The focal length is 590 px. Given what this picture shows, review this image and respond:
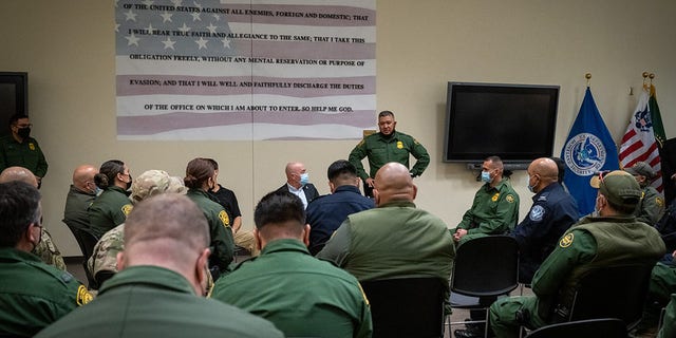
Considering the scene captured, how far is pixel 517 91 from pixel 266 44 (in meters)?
3.04

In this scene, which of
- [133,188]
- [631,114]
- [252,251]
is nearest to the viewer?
[133,188]

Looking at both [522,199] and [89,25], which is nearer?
[89,25]

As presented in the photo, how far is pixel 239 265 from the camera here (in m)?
1.91

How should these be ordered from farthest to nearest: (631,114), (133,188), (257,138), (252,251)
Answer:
(631,114), (257,138), (252,251), (133,188)

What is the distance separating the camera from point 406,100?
704cm

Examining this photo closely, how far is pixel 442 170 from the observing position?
7211 millimetres

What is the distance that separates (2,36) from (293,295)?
5573mm

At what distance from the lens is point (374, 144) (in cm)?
644

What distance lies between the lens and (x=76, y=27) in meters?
6.10

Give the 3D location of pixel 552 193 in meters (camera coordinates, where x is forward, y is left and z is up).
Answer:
(4.01, -1.45, -0.17)

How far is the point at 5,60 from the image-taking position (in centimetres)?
594

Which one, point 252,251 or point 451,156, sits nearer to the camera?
point 252,251

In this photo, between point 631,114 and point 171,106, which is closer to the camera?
point 171,106

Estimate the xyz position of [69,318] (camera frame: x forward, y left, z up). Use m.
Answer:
(1.04, 0.47, -0.26)

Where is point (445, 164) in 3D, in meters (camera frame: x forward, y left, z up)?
(7.21, -1.30, 0.06)

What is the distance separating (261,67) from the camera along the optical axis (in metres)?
6.57

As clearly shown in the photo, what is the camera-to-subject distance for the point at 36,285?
1.81m

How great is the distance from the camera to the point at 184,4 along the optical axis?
631 centimetres

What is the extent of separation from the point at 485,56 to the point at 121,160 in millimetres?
4408

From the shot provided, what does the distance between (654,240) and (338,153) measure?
432 cm

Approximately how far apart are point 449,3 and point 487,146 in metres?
1.77

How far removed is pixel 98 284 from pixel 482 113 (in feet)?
17.0
